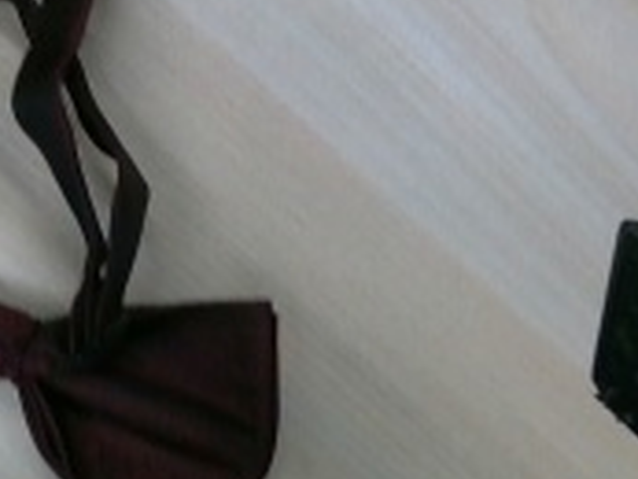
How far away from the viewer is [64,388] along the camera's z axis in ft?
0.50

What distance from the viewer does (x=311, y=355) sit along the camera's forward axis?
184 mm

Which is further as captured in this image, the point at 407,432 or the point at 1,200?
the point at 407,432

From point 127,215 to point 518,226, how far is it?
0.09 meters

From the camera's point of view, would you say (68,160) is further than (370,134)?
No

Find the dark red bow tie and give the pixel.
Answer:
(141, 388)

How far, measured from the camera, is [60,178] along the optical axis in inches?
6.04

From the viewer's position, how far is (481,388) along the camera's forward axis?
193mm

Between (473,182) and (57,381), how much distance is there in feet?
0.34

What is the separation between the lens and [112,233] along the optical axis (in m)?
0.16

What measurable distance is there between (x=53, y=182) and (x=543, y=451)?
0.13 m

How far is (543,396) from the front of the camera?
0.645 ft

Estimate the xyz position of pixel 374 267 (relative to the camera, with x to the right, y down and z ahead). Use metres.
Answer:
(0.012, 0.006, 0.187)

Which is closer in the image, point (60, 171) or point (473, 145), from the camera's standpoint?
point (60, 171)

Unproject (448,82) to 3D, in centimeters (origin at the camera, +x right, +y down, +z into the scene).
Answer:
(2.9, -3.6, 19.0)

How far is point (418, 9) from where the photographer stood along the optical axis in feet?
0.62

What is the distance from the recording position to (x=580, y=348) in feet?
0.65

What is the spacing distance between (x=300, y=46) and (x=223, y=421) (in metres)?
0.09
